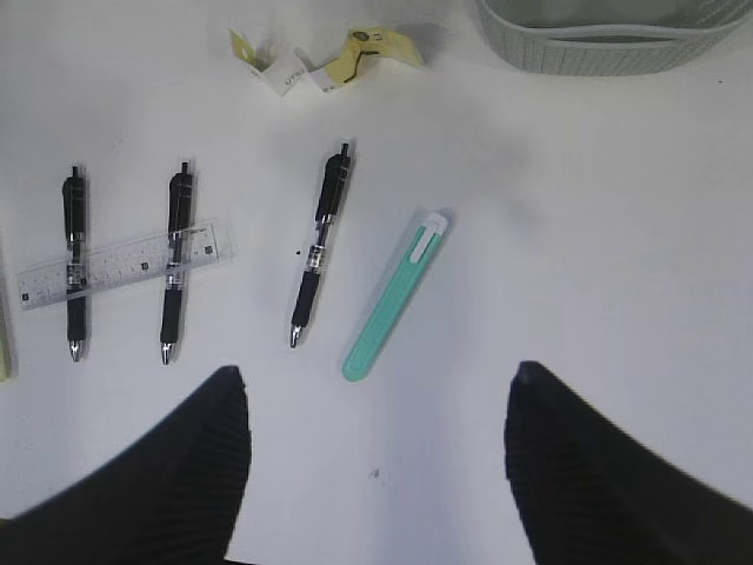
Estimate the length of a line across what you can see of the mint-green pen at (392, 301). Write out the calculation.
Physical size: about 12.8 cm
Opposite edges: (349, 381), (440, 215)
Apparent size = sqrt((440 - 349)^2 + (381 - 215)^2) = 189 px
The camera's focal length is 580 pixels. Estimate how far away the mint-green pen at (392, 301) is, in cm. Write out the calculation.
Depth = focal length * physical size / apparent size = 580 * 12.8 / 189 = 39.3 cm
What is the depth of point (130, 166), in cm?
44.2
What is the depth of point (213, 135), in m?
0.431
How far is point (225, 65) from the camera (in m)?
0.433
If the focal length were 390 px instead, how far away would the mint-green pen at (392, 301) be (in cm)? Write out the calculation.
Depth = focal length * physical size / apparent size = 390 * 12.8 / 189 = 26.4 cm
